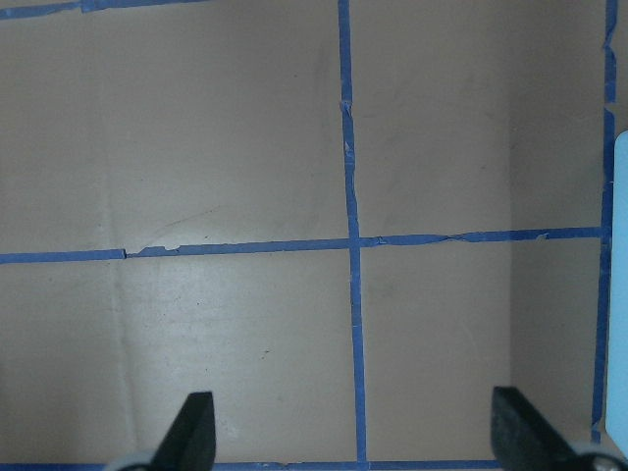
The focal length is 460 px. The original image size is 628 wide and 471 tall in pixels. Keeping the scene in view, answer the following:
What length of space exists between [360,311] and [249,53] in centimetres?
26.9

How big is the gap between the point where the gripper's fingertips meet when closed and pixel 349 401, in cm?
33.1

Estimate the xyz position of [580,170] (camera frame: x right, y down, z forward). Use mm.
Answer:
(244, -60, 420)

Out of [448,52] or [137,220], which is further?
[137,220]

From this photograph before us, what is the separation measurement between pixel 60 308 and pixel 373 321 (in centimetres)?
32.5

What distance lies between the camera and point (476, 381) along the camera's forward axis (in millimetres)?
458

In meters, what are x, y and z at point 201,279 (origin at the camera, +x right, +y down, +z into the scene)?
(-0.116, 0.044, 0.461)

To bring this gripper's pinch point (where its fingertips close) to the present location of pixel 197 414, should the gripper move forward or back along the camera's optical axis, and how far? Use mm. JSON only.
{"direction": "back", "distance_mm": 31}

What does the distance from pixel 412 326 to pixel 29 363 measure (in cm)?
40.8

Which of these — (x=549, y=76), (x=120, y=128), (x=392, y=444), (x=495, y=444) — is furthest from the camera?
(x=392, y=444)

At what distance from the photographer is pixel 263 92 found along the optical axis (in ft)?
1.408

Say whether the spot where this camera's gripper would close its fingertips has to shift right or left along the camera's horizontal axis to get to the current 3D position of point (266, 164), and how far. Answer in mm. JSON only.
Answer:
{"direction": "left", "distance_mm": 60}

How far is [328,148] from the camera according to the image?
433mm

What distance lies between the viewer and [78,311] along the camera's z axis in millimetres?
476

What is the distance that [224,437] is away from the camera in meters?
0.487

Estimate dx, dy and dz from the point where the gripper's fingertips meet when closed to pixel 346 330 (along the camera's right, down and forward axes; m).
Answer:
(0.019, 0.037, 0.299)

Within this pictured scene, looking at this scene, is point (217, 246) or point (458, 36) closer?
point (458, 36)

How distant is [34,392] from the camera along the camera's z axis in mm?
493

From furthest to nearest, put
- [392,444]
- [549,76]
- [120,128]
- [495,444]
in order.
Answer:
[392,444], [120,128], [549,76], [495,444]

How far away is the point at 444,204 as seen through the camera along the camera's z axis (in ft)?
1.422

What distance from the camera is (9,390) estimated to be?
495mm

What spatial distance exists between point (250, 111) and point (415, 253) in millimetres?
208

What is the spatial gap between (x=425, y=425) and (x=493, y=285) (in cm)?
16.1

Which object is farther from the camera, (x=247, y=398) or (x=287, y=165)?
(x=247, y=398)

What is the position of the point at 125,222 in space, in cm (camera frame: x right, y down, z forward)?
(-19.1, -1.3, 45.8)

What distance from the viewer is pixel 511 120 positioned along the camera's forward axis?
0.418 meters
